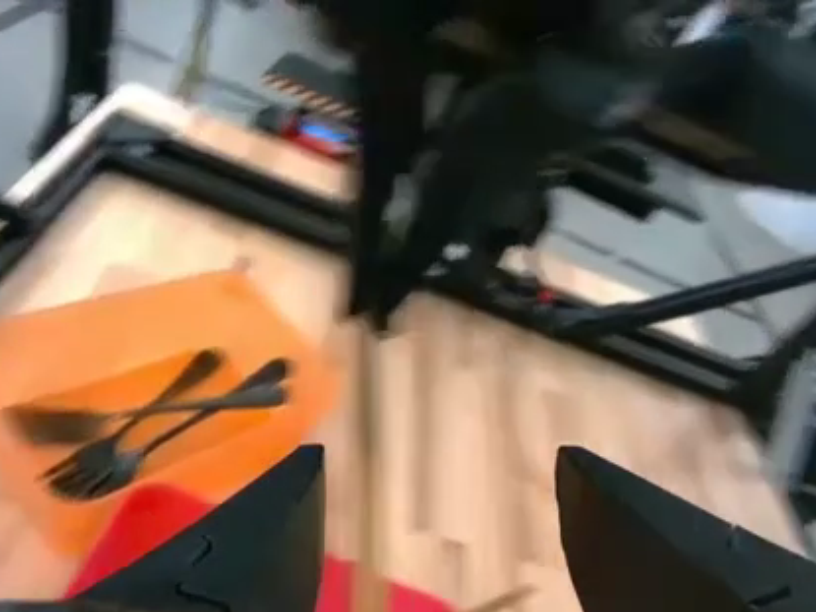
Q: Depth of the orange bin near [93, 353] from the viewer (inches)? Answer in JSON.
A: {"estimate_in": 16.0}
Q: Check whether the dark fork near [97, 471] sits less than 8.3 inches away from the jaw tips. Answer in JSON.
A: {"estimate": false}
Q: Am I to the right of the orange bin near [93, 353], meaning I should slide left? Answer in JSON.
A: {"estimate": true}
